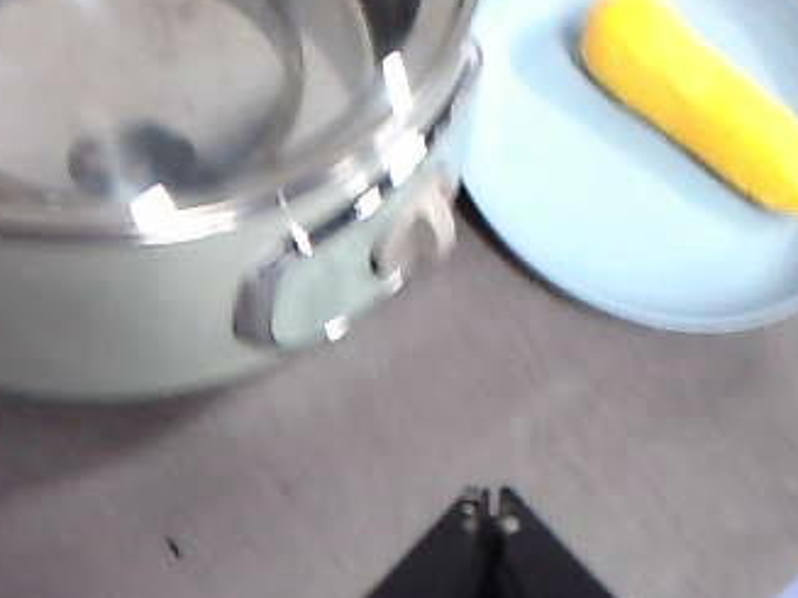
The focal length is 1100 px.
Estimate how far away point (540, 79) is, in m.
0.492
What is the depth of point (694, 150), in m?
0.482
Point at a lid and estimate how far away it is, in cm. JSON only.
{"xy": [181, 8], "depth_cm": 43.7}
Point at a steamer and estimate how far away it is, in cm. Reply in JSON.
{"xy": [59, 303], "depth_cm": 31.0}
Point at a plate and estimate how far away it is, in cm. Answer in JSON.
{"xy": [545, 203], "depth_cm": 46.6}
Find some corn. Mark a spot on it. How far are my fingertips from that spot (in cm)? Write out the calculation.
Where the fingertips would meet: pixel (488, 525), depth ≈ 13.3 cm
Corn: pixel (704, 96), depth ≈ 47.0 cm
Forward = object depth - fingertip depth = 47.0 - 13.3 = 33.7 cm
Right of the fingertips ≈ 9.1 cm
Down from the fingertips ≈ -11.4 cm
Distance = sqrt(forward^2 + right^2 + down^2) = sqrt(33.7^2 + 9.1^2 + (-11.4)^2) = 36.7 cm
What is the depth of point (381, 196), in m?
0.334
